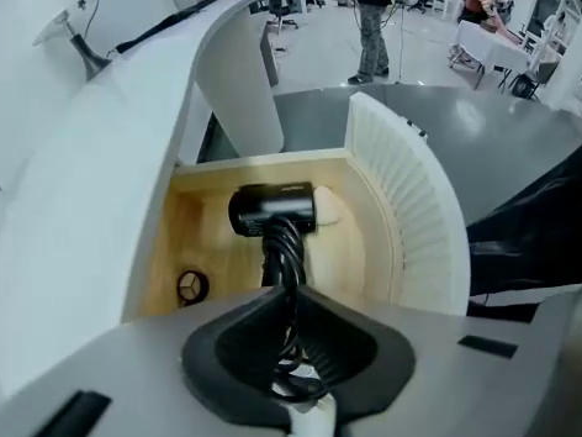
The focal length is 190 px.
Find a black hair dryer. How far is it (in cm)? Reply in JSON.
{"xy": [274, 209], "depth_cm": 23.6}
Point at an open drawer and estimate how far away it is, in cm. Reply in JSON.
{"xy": [196, 241], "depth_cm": 29.2}
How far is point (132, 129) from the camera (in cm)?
9.4
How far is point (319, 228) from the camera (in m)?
0.267
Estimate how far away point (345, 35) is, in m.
2.235
